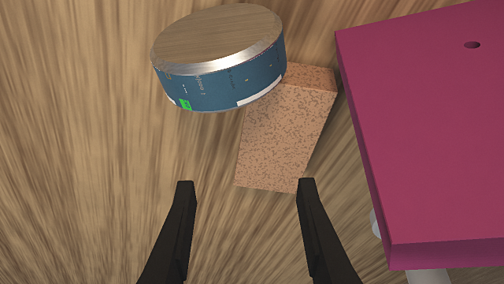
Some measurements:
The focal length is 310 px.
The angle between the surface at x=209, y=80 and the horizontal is 2 deg.
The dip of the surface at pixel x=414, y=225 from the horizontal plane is 90 deg.
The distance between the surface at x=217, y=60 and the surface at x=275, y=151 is 13.1 cm.
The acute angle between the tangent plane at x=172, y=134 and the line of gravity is 90 deg.
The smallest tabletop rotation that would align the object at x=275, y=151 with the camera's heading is 5 deg.
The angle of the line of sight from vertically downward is 45 deg.
